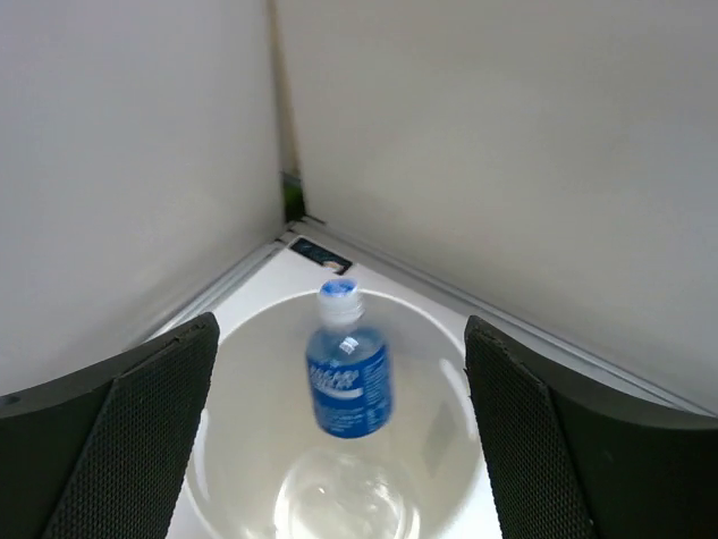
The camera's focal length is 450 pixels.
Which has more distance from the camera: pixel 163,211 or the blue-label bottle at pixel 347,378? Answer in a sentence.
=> In terms of distance to the camera, between the blue-label bottle at pixel 347,378 and pixel 163,211 the larger belongs to pixel 163,211.
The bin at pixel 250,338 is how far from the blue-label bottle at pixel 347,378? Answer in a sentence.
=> The actual distance between the blue-label bottle at pixel 347,378 and the bin at pixel 250,338 is close to 7.8 cm.
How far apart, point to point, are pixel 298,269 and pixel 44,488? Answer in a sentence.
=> Pixel 298,269 and pixel 44,488 are 62.5 cm apart.
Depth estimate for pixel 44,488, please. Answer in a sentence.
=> Pixel 44,488 lies at roughly 6.9 cm from the camera.
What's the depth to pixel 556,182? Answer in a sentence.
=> In camera coordinates, pixel 556,182 has a depth of 45.8 cm.
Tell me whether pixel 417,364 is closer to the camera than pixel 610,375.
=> Yes
